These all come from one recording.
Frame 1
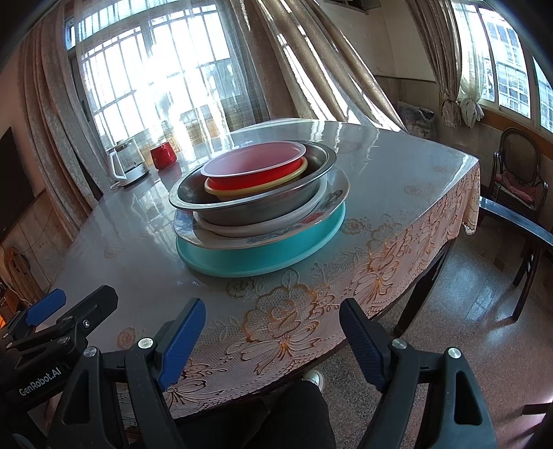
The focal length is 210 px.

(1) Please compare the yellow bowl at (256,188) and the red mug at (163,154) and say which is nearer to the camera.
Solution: The yellow bowl
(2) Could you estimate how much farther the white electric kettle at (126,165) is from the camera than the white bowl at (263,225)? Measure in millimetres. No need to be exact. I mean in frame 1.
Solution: 447 mm
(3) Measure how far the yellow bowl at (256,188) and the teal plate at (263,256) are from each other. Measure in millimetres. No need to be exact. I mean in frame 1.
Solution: 61 mm
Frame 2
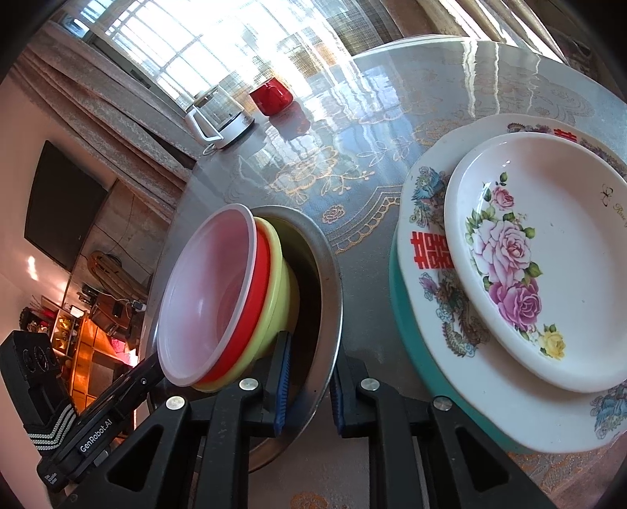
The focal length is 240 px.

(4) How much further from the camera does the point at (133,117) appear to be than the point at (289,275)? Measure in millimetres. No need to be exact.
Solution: 512 mm
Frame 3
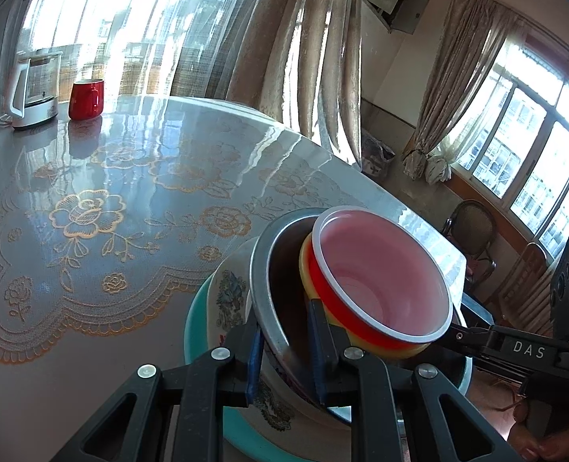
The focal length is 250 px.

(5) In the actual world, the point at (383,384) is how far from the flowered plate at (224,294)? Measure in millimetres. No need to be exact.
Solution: 111 mm
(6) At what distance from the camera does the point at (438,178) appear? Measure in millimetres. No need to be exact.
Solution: 1813 mm
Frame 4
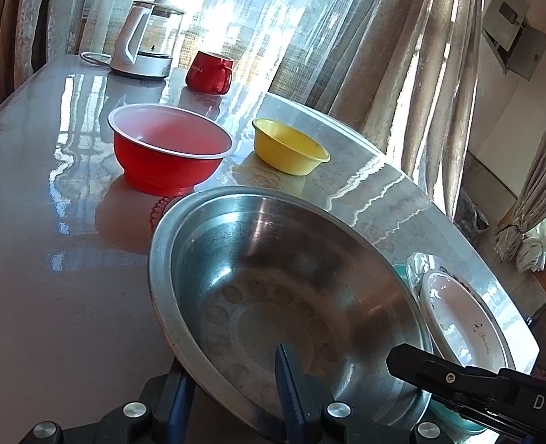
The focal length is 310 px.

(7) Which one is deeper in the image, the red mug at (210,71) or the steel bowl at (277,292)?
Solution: The red mug
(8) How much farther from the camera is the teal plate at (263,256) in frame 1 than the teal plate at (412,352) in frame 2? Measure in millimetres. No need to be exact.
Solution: 88 mm
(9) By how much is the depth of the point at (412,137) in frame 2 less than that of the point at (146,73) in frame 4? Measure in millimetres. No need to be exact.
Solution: 326 mm
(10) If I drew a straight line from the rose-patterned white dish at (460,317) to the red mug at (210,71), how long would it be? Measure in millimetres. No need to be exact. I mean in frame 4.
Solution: 599 mm
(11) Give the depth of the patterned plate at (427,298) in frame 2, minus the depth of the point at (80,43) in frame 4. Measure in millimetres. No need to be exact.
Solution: -636 mm
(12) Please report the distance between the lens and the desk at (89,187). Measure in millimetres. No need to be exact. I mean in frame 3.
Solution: 223 mm
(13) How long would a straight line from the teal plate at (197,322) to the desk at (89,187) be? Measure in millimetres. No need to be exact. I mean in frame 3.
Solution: 224 mm
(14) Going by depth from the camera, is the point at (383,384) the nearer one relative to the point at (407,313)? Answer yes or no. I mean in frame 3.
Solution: Yes
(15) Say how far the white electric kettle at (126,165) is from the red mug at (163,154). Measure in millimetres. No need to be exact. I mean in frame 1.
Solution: 164 mm
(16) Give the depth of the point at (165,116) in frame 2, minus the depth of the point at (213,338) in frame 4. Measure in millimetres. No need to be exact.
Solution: 574 mm
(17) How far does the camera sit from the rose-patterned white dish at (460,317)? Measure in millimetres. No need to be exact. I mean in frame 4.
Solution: 298 mm
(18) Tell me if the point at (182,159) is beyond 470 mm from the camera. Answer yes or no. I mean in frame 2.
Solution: Yes
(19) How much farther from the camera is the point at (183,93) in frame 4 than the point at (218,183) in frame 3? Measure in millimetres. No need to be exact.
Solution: 216 mm
